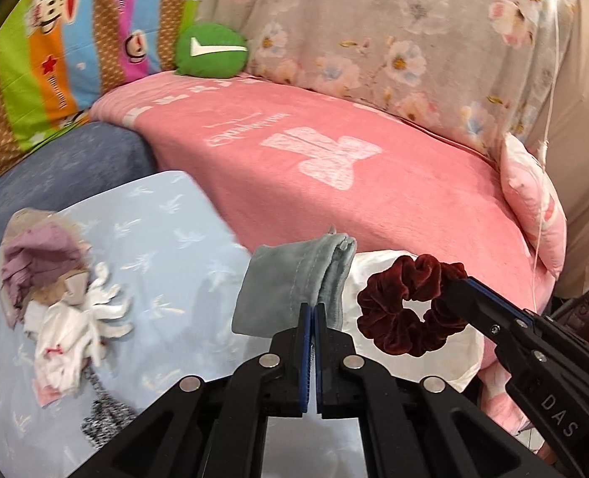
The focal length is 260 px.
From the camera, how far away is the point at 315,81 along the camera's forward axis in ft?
3.05

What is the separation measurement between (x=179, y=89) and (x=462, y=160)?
3.340 feet

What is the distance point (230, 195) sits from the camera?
524 millimetres

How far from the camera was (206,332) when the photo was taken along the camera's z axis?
0.27 m

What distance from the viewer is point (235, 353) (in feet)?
0.84

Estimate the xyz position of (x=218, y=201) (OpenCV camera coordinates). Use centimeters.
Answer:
(-16.8, -8.3, 55.2)

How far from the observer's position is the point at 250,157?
18.60 inches

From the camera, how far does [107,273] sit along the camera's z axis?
0.954 ft

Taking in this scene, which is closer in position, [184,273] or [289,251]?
[289,251]

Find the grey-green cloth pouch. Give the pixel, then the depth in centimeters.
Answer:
(284, 289), 14.7 centimeters

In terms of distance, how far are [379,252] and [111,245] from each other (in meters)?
0.42

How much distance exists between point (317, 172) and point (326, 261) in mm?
351

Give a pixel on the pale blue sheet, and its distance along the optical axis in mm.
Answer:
(163, 231), 364 mm

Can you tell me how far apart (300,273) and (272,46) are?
3.708 ft

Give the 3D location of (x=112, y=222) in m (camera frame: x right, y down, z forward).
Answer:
(-0.310, -0.030, 0.356)

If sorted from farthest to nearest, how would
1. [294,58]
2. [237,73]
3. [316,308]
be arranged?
1. [237,73]
2. [294,58]
3. [316,308]

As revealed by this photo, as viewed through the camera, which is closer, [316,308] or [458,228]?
[316,308]

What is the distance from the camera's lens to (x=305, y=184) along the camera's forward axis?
0.44 m

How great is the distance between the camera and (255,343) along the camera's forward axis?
27.0 cm
